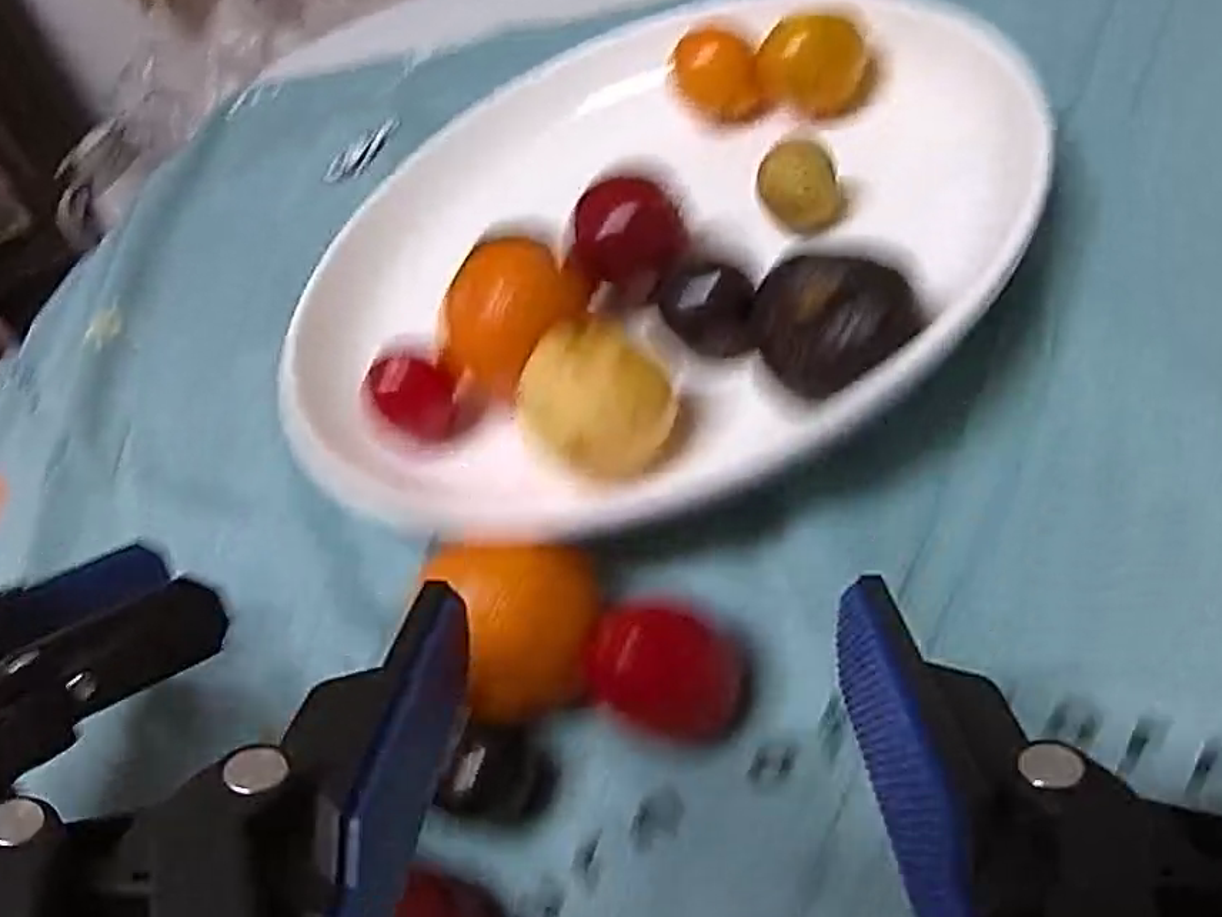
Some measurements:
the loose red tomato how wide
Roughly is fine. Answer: approx. 34 millimeters
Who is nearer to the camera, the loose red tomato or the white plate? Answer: the loose red tomato
